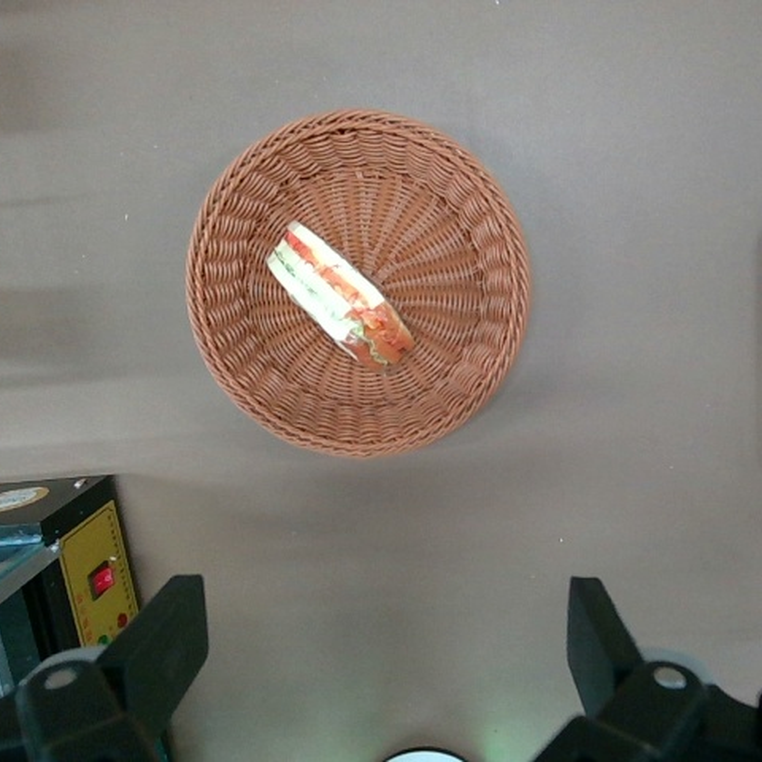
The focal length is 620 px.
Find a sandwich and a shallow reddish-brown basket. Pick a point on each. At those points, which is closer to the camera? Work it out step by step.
Sandwich: pixel (342, 297), depth ~ 46.4 cm
Shallow reddish-brown basket: pixel (242, 383), depth ~ 55.0 cm
Depths: 46.4 < 55.0
Answer: sandwich
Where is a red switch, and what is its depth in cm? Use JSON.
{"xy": [102, 581], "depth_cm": 57.7}
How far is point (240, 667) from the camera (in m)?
0.67
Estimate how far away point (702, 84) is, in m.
0.54
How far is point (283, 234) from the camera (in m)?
0.56
